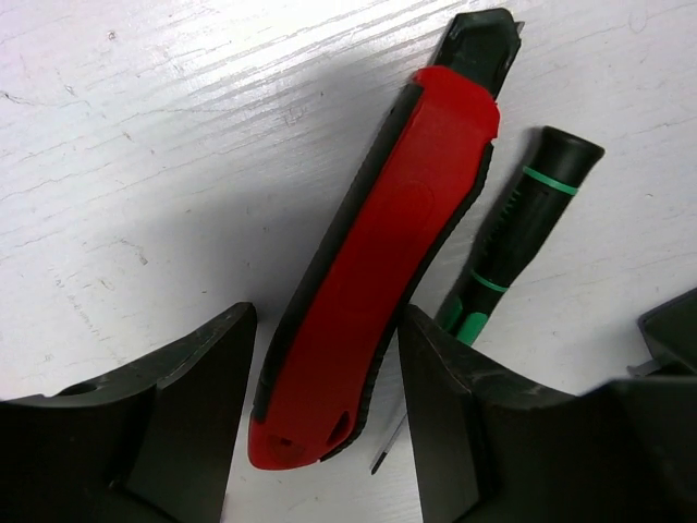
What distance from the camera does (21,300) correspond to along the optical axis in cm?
14.9

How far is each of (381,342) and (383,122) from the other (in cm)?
6.7

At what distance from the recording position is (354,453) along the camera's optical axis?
17.7cm

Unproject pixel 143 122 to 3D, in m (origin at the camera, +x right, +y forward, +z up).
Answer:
(-0.058, 0.125, 0.042)

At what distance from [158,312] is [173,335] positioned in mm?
10

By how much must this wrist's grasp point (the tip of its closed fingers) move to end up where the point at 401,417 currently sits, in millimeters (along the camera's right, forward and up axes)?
(30, 20, -44)

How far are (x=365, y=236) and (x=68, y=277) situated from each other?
0.10m

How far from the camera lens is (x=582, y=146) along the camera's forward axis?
114 millimetres

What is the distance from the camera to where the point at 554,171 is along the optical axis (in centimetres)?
11.7

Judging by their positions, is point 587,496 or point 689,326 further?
point 689,326

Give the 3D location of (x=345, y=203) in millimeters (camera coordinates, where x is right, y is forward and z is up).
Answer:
(2, 123, 18)

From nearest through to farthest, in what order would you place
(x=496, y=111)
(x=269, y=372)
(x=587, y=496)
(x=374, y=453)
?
1. (x=587, y=496)
2. (x=496, y=111)
3. (x=269, y=372)
4. (x=374, y=453)

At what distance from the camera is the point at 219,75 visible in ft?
0.40

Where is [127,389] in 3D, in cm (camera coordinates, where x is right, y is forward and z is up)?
(-3.7, 7.5, -2.2)

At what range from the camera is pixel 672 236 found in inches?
5.47

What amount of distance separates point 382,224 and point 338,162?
1.06 inches

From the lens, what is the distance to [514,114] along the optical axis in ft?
0.41

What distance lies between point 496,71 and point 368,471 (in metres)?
0.16

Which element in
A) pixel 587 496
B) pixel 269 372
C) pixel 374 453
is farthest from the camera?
pixel 374 453

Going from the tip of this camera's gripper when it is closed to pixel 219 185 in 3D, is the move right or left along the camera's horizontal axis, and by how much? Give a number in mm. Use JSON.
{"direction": "left", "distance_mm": 32}

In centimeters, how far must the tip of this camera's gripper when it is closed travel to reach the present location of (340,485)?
8.6

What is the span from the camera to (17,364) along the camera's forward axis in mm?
160

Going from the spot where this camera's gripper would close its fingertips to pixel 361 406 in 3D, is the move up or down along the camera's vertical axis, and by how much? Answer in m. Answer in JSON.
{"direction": "down", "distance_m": 0.031}

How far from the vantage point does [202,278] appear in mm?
145

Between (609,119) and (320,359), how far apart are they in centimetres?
11.2

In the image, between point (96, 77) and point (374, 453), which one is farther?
point (374, 453)

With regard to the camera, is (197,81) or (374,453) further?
(374,453)
